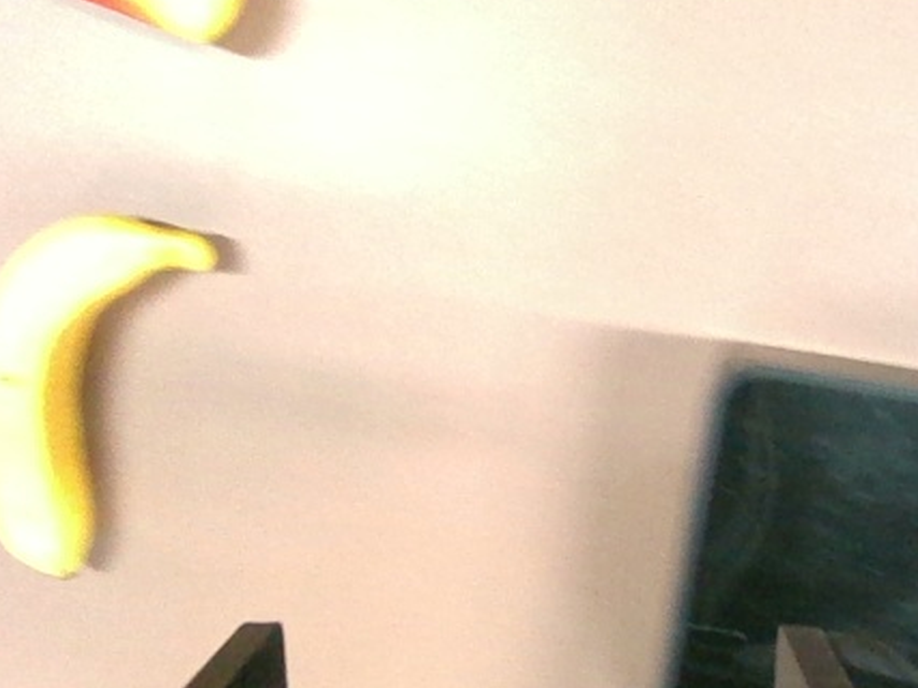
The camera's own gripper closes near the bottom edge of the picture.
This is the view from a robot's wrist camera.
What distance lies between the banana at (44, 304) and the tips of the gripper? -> Looks like 32.8cm.
